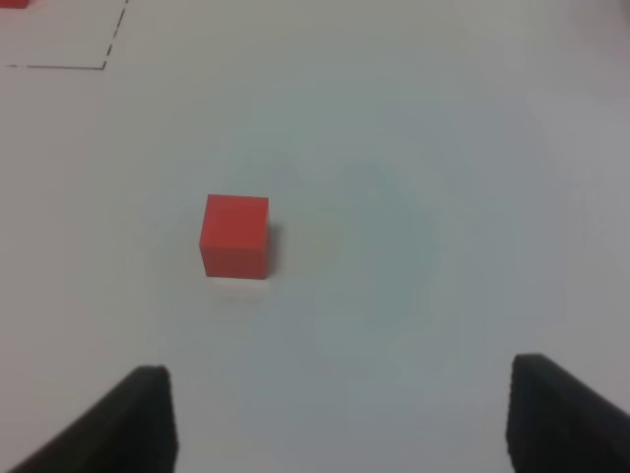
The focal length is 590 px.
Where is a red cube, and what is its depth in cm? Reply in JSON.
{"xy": [232, 243], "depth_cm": 37.3}
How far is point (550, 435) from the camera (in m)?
0.100
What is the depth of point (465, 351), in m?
0.370
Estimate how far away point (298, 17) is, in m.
0.565
